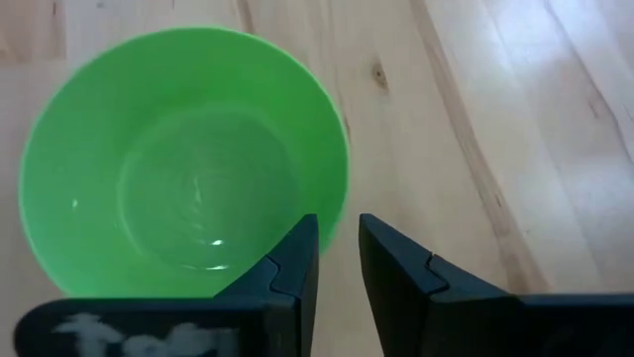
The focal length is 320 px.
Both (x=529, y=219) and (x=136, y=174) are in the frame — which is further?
(x=529, y=219)

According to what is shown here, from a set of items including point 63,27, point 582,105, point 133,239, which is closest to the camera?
point 133,239

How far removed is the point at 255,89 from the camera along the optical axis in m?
0.16

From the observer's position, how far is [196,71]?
0.497ft

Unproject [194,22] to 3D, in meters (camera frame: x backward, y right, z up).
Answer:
(-0.189, -0.071, 0.092)

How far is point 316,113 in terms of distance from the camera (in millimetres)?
145

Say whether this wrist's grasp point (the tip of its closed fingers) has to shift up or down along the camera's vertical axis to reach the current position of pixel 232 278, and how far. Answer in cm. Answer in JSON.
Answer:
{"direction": "down", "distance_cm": 2.9}

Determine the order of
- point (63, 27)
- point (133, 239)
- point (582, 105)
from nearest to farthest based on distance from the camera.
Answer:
point (133, 239)
point (63, 27)
point (582, 105)

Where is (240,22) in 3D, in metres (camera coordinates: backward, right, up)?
(-0.193, -0.045, 0.093)

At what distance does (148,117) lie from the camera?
6.16 inches

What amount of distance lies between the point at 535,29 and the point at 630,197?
0.12 m

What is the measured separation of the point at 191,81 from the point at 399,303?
136mm

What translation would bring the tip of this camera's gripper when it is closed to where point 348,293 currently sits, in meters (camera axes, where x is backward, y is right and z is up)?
(-0.049, 0.006, -0.038)

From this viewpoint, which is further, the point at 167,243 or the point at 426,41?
the point at 426,41

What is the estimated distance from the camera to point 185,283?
14.6cm

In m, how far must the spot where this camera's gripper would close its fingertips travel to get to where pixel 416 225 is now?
0.08

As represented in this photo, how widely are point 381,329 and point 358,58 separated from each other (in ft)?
0.52

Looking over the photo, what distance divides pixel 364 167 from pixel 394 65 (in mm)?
70

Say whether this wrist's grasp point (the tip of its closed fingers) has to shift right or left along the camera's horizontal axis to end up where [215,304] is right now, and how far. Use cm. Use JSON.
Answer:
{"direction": "left", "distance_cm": 2.1}

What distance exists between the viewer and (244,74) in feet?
0.50

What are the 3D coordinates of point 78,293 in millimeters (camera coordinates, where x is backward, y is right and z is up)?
(-106, -79, -38)

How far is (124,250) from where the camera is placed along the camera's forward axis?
14.1 cm

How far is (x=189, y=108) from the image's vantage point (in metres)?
0.17

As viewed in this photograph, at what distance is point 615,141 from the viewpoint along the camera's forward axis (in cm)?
20.2

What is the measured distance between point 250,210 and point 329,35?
0.12 metres

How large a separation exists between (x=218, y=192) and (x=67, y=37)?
0.12 m

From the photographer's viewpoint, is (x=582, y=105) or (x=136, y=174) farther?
(x=582, y=105)
